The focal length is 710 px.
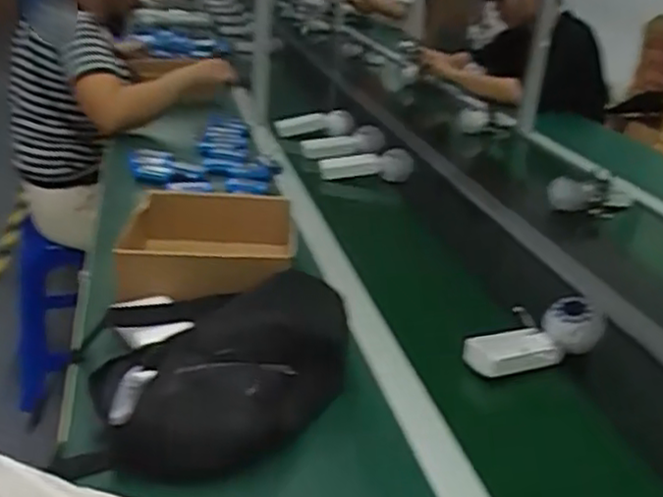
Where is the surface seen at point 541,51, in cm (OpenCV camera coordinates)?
(47.5, -44.5, 159.3)

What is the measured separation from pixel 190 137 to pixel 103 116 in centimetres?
44.5

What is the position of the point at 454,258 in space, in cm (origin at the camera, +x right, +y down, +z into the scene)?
(26.3, 2.2, 151.4)

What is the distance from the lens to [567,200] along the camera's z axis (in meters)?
1.253

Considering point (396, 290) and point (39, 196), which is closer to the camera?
point (396, 290)

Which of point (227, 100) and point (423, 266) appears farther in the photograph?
point (227, 100)

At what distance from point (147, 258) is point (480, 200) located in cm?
76.7

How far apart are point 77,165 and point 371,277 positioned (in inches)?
34.49

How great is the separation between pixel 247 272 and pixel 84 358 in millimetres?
193

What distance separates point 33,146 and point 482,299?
1.343m

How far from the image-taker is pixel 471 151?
1806 millimetres

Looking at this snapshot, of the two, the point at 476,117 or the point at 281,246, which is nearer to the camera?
the point at 281,246

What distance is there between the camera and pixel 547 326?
0.791 m

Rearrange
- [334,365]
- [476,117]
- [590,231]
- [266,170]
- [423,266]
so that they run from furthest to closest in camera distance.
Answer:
[476,117]
[423,266]
[266,170]
[590,231]
[334,365]

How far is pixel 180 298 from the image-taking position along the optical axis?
83.9 cm

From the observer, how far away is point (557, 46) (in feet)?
6.402

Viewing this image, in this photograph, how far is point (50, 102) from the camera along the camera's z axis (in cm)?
197.5

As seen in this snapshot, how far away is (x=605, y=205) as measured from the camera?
1254 mm

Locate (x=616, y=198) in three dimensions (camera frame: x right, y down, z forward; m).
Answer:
(0.505, -0.088, 1.244)

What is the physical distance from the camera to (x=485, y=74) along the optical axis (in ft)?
7.328

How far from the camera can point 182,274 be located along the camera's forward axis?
2.753 feet

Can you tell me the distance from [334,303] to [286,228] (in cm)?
28.1

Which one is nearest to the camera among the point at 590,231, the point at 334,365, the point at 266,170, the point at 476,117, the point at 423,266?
the point at 334,365
